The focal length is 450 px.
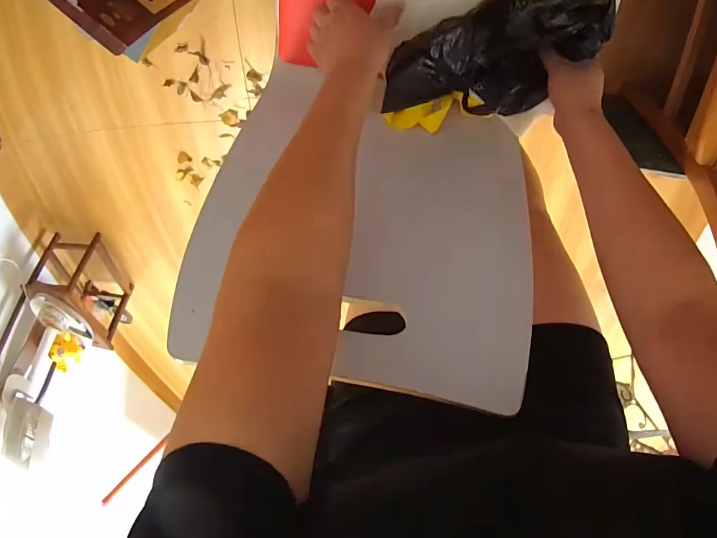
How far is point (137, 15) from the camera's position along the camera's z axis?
700mm

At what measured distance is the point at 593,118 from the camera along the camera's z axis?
381mm

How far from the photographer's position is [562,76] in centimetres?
42.1

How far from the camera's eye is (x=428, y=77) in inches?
19.22

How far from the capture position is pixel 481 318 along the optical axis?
1.344ft

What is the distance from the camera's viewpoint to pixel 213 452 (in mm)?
212

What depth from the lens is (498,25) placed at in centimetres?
44.2

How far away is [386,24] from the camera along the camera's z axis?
1.430 ft
